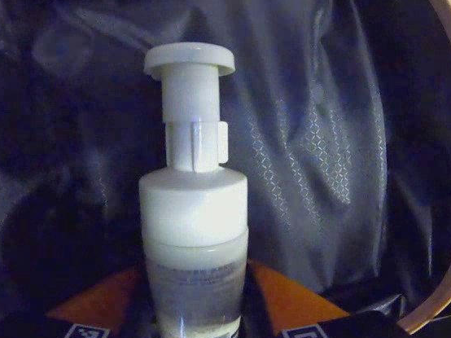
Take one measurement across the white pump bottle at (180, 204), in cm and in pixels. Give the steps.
Actual size: about 3.9 cm
Opposite edges: (140, 205), (248, 203)
Size in the image = sqrt((248 - 140)^2 + (205 - 203)^2) = 108 px
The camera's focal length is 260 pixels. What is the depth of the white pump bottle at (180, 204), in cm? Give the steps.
Distance from the camera = focal length * actual size / size in the image = 260 * 3.9 / 108 = 9.4 cm
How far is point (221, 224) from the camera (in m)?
0.089
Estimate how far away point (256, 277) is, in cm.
10.8
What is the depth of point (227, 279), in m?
0.092
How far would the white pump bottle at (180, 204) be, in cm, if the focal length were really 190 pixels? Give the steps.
Distance from the camera = focal length * actual size / size in the image = 190 * 3.9 / 108 = 6.9 cm
